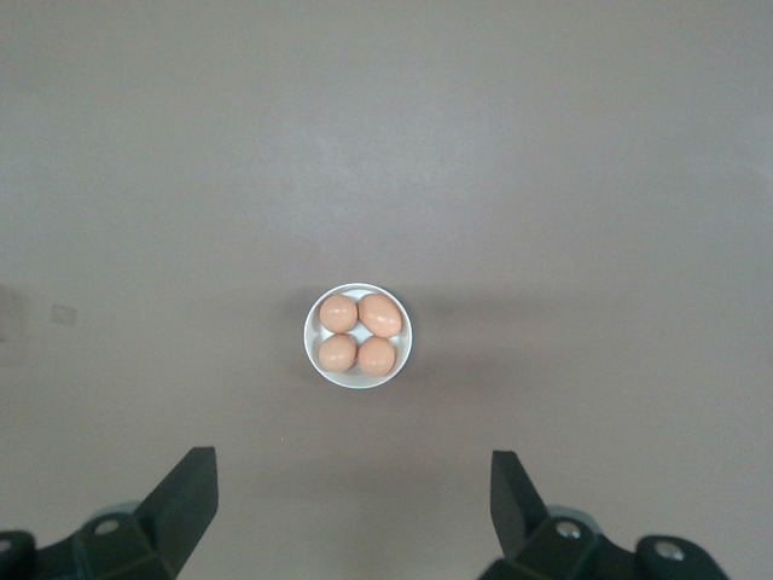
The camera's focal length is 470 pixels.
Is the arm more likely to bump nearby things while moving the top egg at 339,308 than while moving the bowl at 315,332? no
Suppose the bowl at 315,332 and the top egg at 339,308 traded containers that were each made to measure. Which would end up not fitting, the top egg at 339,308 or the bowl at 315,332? the bowl
